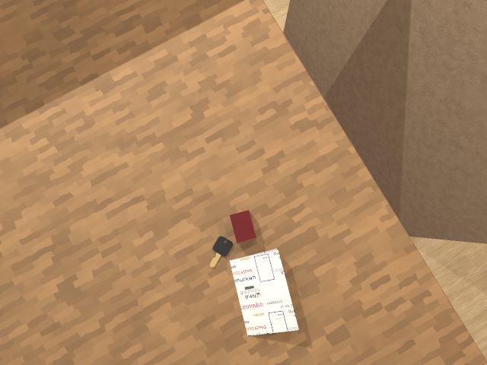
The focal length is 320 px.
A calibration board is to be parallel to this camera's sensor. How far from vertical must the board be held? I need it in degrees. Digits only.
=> 83
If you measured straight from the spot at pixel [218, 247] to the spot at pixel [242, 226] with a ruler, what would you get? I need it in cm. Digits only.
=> 5
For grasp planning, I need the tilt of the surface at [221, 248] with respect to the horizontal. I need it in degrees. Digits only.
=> 0
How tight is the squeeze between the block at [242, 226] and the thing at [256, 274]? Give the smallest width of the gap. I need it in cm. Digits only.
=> 2
